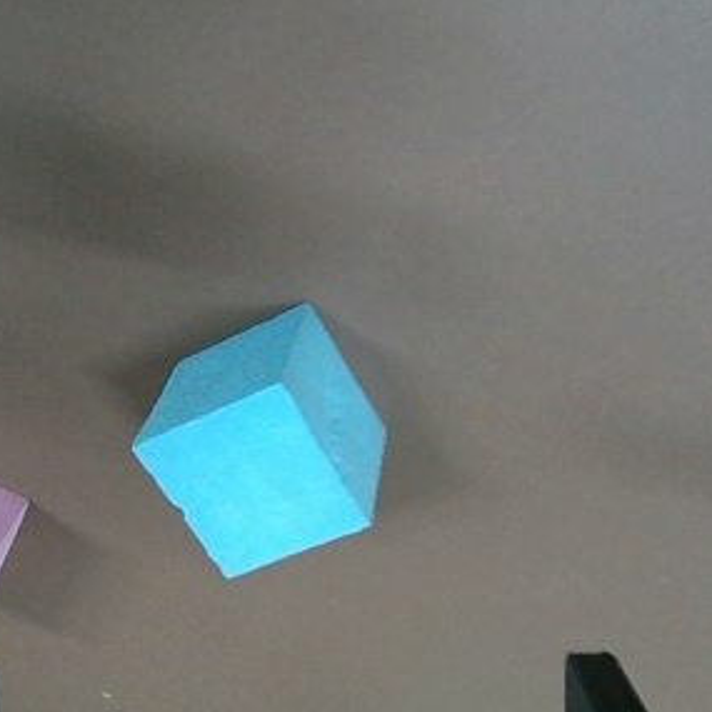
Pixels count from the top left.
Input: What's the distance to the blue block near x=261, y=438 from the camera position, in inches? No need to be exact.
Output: 12
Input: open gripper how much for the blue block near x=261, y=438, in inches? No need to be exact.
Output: 3
